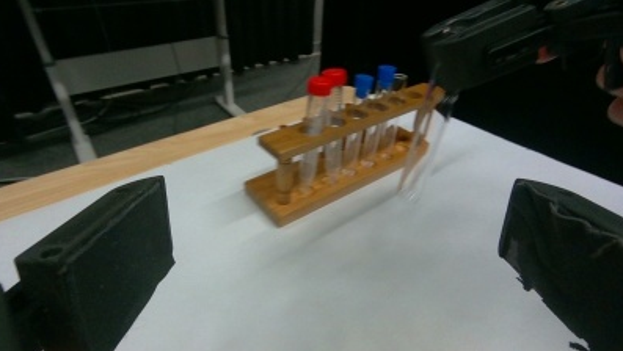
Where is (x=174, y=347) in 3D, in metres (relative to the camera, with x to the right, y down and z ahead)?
(-0.095, 0.119, 0.232)

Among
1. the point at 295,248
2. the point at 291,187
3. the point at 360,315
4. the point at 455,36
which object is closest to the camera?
the point at 455,36

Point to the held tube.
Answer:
[424,151]

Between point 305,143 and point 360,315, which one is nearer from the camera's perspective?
point 360,315

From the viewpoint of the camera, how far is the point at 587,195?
1.292 ft

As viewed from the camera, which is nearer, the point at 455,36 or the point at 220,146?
the point at 455,36

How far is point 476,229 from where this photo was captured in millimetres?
340

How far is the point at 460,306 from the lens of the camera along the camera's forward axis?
269 millimetres

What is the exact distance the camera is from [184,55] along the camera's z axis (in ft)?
5.44

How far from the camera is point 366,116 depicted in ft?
1.15

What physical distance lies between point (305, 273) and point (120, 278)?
23.1cm

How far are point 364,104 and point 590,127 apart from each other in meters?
0.71

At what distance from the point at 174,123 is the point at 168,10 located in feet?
1.94

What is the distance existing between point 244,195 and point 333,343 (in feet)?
0.60

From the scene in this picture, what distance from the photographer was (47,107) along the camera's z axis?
178.4 cm

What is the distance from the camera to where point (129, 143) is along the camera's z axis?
5.252 feet

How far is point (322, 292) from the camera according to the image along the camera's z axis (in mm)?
274

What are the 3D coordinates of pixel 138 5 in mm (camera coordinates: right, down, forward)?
(-854, -842, 1658)
